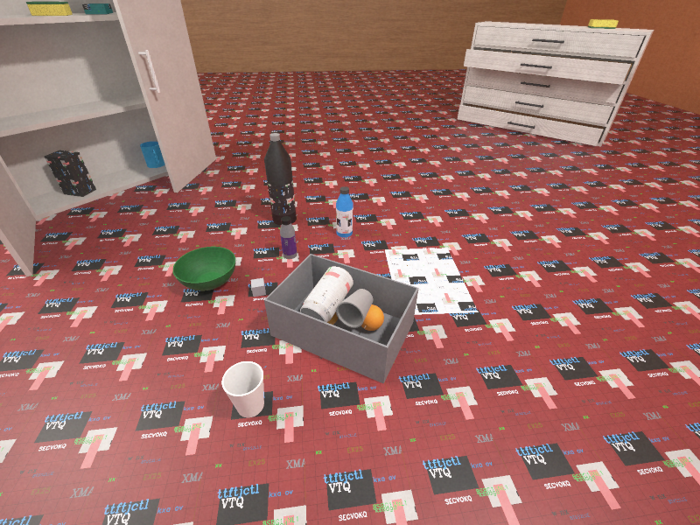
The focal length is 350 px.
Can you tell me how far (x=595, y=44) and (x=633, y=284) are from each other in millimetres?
1439

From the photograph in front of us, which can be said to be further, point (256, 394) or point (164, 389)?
point (164, 389)

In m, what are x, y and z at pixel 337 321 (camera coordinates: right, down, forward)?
(-0.033, 0.151, 0.909)

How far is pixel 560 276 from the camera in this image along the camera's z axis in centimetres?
106.8

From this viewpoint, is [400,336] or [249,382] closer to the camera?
[249,382]

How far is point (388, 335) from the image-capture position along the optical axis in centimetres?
87.3

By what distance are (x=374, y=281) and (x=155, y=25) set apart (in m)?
1.225

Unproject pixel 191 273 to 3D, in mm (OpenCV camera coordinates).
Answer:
(-465, 32, 1037)

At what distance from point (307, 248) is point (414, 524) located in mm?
803

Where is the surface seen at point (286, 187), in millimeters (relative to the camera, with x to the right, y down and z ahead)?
(-215, -254, 1203)

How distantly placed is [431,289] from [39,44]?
63.02 inches

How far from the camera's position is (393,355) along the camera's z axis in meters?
0.780

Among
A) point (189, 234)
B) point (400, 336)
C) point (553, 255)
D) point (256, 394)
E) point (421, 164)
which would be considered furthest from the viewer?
point (421, 164)

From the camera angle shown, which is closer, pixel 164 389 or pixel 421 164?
pixel 164 389

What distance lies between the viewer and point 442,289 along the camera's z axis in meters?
1.016

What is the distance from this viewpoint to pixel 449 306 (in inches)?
37.77

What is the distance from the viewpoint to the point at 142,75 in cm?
121.8

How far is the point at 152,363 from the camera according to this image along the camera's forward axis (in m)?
0.805

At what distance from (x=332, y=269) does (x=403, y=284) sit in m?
0.176

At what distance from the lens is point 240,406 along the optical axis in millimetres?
670

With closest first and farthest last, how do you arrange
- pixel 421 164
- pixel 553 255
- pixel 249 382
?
pixel 249 382 < pixel 553 255 < pixel 421 164

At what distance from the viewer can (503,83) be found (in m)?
2.112

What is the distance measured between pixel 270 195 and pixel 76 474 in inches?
34.62
